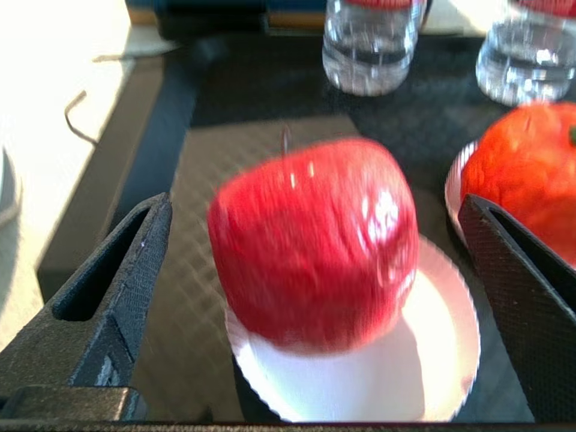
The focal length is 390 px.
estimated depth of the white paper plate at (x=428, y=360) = 6.3 in.
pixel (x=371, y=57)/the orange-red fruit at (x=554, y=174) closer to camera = The orange-red fruit at (x=554, y=174).
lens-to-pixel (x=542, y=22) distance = 9.5 in.
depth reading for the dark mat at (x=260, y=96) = 11.3 in.
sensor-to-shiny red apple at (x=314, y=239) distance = 4.4 in.
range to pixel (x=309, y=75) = 12.0 in.
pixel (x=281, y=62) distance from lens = 12.3 in.
